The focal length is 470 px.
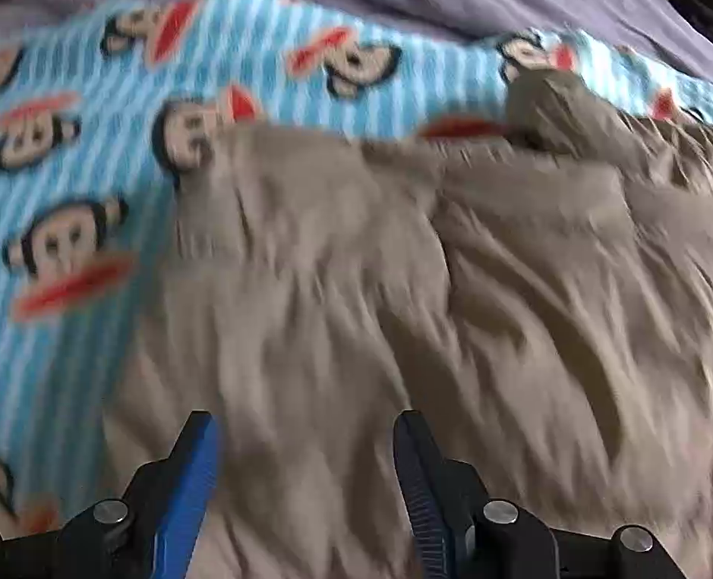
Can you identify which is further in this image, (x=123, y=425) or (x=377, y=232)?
(x=377, y=232)

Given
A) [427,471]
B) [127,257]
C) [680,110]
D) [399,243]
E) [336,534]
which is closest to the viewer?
[427,471]

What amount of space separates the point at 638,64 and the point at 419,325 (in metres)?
0.352

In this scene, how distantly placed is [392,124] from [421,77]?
5.0cm

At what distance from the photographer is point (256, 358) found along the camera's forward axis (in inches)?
6.04

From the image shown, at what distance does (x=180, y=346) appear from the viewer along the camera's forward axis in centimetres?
15.2

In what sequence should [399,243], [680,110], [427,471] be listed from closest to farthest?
1. [427,471]
2. [399,243]
3. [680,110]

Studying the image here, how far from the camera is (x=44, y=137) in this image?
0.802 feet

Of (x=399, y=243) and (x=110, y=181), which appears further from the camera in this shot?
(x=110, y=181)

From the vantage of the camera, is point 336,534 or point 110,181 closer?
point 336,534

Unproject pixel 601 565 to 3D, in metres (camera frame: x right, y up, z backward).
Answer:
(0.045, -0.048, -0.064)

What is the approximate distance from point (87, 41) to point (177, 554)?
13.67 inches

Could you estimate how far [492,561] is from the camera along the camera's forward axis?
2.61 inches

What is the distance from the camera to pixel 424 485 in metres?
0.086

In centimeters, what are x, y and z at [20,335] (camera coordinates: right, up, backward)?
(-17.3, -2.3, -19.6)

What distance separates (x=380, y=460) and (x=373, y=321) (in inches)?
1.85

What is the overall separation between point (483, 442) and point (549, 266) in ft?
0.229

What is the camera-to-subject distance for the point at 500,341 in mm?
151

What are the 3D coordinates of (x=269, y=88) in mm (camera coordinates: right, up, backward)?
(-54, 130, -278)

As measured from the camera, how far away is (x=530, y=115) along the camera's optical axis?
239mm

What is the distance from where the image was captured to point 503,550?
6.5 centimetres

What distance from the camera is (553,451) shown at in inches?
5.16

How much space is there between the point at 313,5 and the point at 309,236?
0.832 feet
